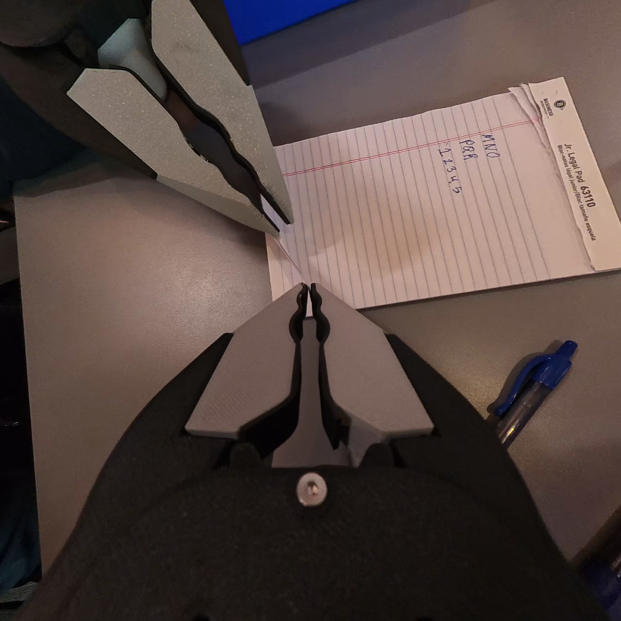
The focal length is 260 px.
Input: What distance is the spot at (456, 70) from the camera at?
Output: Approximately 18.4 centimeters.
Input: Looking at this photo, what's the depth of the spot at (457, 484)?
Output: Approximately 5.4 centimeters.
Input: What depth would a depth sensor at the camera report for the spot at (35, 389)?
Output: Approximately 19.7 centimeters.
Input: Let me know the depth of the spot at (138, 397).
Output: Approximately 18.1 centimeters.
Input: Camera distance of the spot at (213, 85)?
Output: Approximately 11.7 centimeters.
